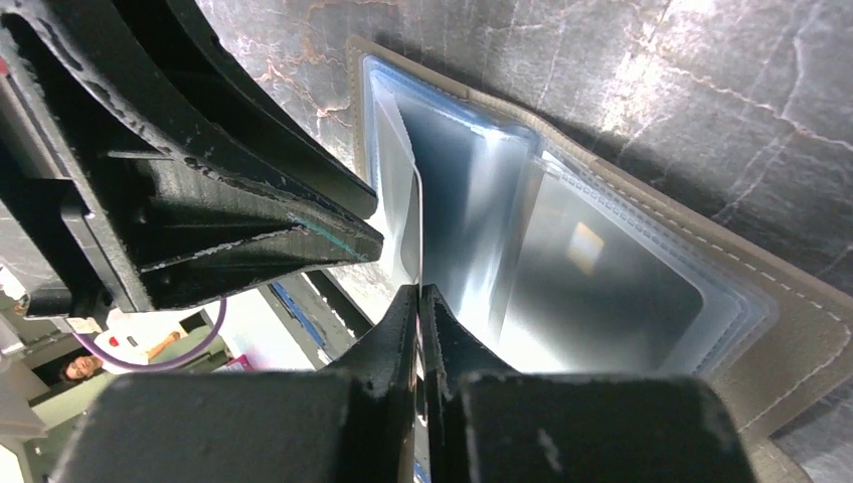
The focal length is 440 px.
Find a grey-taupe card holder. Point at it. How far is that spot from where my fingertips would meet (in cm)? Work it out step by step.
Where the fingertips would meet: pixel (421, 293), depth ≈ 14.9 cm
Grey-taupe card holder: pixel (593, 279), depth ≈ 12.1 cm
Ahead = object depth - fingertip depth = 12.1 - 14.9 = -2.8 cm
Right of the fingertips ≈ 4.8 cm
Down from the fingertips ≈ -0.7 cm
Distance = sqrt(ahead^2 + right^2 + down^2) = sqrt((-2.8)^2 + 4.8^2 + (-0.7)^2) = 5.6 cm
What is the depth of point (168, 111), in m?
0.100
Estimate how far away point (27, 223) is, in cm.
10.3
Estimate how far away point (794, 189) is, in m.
0.080
